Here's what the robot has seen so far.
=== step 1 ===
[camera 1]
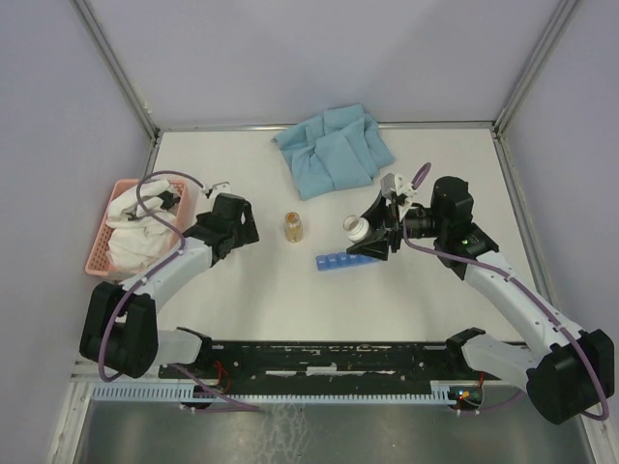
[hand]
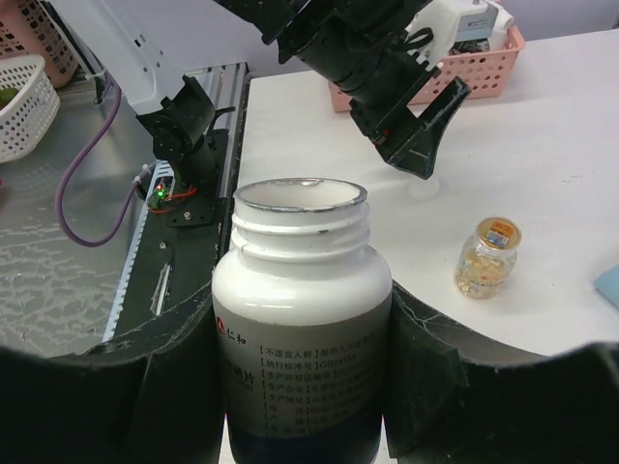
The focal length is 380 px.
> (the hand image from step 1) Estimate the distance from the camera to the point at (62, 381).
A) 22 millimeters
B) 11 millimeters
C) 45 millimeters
C
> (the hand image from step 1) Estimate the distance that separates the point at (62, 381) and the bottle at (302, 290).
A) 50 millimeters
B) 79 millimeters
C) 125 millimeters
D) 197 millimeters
A
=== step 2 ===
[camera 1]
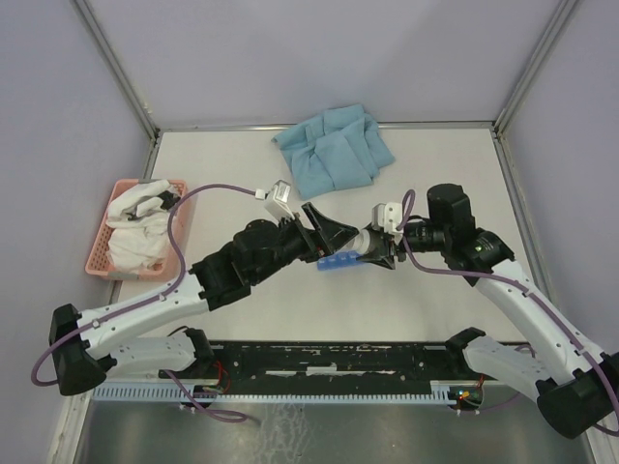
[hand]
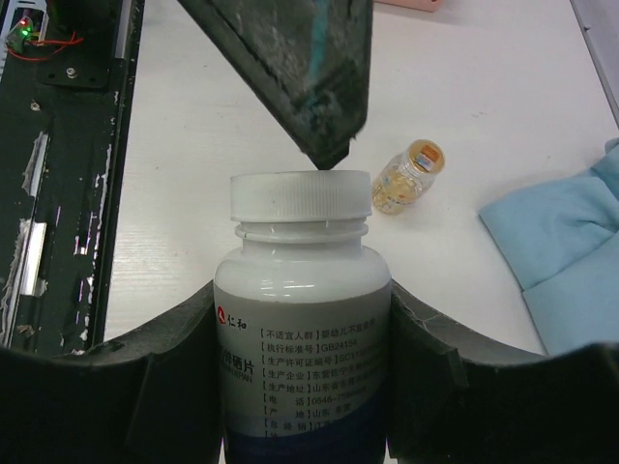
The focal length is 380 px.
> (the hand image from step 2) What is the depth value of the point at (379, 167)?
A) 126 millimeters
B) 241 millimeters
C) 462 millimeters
C
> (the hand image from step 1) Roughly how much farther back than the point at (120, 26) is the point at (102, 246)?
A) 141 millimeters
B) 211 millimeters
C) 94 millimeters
A
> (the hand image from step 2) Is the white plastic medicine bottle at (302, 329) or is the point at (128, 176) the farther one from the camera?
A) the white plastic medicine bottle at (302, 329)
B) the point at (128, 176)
B
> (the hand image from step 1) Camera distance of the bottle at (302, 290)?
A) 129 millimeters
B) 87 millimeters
B
